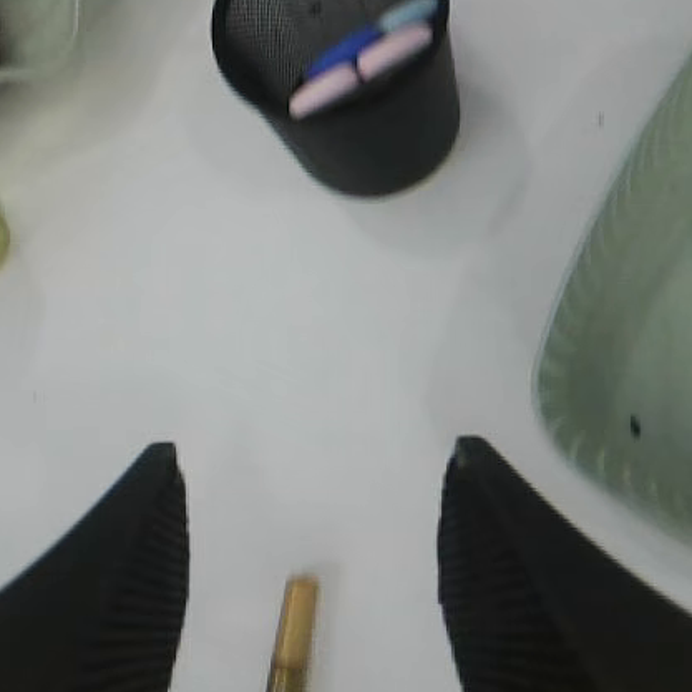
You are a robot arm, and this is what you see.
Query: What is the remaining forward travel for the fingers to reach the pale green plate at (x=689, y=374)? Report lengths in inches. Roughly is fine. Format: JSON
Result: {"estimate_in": 7}
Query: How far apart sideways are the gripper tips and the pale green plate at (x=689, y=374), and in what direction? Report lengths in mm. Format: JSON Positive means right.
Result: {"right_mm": 153}
